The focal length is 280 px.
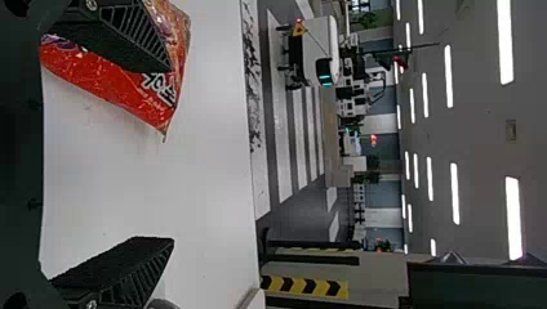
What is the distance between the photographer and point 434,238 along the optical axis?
303.33 inches

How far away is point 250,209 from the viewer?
621 millimetres

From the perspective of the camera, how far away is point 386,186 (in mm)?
11786

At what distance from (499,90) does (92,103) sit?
4.595 metres

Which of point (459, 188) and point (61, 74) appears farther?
point (459, 188)

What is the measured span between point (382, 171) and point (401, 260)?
9.811 m

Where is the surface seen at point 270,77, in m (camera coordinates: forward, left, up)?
(3.169, 0.086, 0.855)

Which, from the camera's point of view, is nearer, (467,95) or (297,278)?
(297,278)

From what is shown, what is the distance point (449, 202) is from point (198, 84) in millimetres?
6980

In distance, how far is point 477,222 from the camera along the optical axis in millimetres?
4565

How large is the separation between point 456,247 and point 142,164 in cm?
692.8

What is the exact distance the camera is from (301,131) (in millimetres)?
4479

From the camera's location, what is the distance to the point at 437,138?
685.7 centimetres

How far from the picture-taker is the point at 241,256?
22.35 inches

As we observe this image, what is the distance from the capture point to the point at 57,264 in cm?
23.8

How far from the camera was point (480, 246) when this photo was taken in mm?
4485

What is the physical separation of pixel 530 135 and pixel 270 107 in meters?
2.825

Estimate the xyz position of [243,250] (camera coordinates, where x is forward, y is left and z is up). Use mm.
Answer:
(578, 72, -201)

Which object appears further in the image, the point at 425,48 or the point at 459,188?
the point at 425,48

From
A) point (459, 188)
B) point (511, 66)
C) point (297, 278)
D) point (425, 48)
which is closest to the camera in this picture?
point (297, 278)

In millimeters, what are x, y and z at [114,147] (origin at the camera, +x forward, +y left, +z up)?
(299, 176, 6)

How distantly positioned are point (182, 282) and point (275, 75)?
10.391 feet

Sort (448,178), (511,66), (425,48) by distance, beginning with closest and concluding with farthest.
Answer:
(511,66), (448,178), (425,48)
